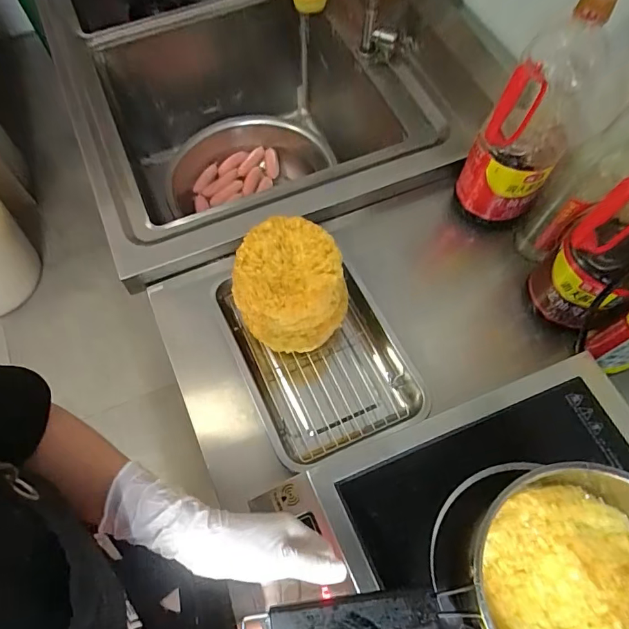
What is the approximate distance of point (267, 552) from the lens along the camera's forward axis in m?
0.316

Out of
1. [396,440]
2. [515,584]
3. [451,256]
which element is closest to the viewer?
[515,584]

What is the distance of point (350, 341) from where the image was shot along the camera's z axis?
643 mm

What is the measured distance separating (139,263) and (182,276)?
6.6cm

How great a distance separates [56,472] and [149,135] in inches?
38.42

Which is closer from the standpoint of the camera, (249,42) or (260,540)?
(260,540)

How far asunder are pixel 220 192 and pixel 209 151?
0.393 ft

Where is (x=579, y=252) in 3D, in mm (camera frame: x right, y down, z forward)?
(315, -68, 580)

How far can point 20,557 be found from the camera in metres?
0.202

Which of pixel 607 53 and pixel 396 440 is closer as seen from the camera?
pixel 396 440

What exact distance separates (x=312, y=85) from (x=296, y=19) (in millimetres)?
141

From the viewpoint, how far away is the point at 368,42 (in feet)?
2.975

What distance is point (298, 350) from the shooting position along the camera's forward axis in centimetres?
61.2

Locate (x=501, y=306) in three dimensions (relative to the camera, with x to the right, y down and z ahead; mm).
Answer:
(294, -7, 750)

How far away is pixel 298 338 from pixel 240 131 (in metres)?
0.698

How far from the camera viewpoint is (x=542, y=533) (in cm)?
37.7

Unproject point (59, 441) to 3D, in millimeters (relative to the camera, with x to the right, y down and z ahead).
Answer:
(-207, 104, 341)

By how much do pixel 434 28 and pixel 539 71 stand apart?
0.373 metres

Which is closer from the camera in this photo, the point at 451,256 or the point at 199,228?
the point at 199,228

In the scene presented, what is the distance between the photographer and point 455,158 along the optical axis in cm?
77.9

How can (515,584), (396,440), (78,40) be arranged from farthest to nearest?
(78,40) → (396,440) → (515,584)

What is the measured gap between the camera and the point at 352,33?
1012 millimetres

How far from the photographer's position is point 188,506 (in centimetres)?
33.1
